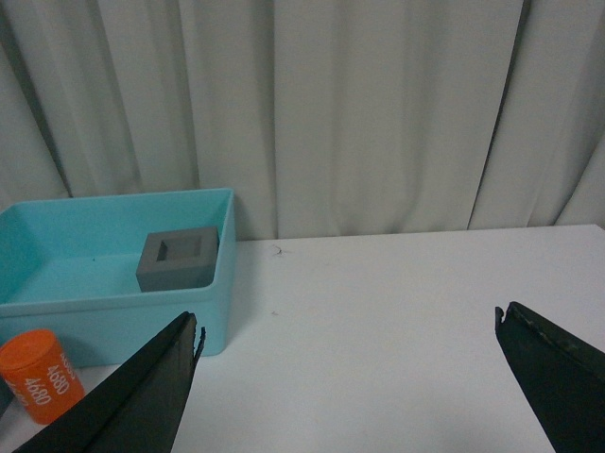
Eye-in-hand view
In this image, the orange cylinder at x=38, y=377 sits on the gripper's left.
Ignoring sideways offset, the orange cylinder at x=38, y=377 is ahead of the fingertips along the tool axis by 14 cm.
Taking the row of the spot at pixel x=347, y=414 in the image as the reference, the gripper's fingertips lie above it.
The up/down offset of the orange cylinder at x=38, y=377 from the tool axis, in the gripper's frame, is 20 cm down.
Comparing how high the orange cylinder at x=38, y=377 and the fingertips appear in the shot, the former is lower.
